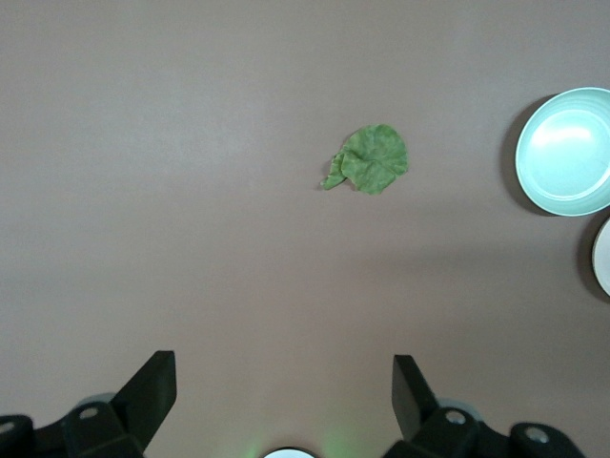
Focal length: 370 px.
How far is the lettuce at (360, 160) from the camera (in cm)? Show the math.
True size ≈ 10.1 cm
Opposite edges: (345, 142), (384, 189)
Apparent size = sqrt((384 - 345)^2 + (189 - 142)^2) = 61 px
Distance = focal length * true size / apparent size = 370 * 10.1 / 61 = 61.3 cm
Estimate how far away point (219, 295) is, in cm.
66.3
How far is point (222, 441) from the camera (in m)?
0.72
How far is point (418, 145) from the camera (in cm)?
60.6
